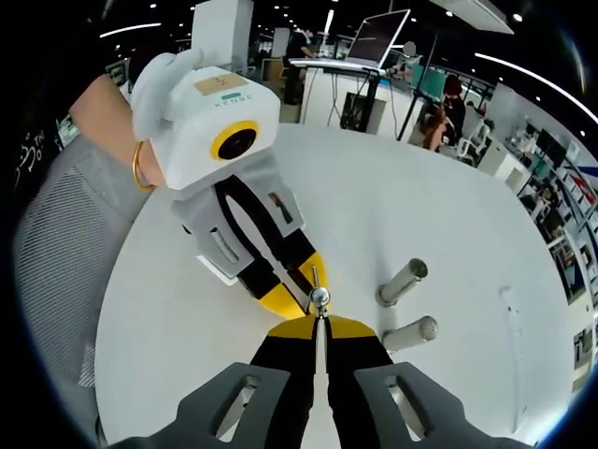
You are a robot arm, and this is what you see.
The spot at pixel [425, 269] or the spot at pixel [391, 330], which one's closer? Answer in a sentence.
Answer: Comparing how far the spot at pixel [391, 330] and the spot at pixel [425, 269] are from the camera, the nearer is the spot at pixel [425, 269].
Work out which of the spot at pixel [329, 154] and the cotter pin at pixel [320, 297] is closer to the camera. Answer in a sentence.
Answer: Of the spot at pixel [329, 154] and the cotter pin at pixel [320, 297], nearest the camera position is the cotter pin at pixel [320, 297].
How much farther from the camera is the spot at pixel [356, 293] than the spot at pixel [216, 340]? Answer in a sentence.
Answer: The difference in camera distance, the spot at pixel [356, 293] minus the spot at pixel [216, 340], is 0.049 m.
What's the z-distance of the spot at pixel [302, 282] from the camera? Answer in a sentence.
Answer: From the look of it, the spot at pixel [302, 282] is 0.140 m from the camera.
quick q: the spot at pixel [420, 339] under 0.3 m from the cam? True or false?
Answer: true
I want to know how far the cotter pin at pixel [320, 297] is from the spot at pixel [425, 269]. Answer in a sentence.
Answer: The direct distance between the cotter pin at pixel [320, 297] and the spot at pixel [425, 269] works out to 0.088 m.
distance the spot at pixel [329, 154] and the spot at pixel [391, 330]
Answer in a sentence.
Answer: The vector from the spot at pixel [329, 154] to the spot at pixel [391, 330] has a length of 0.305 m.
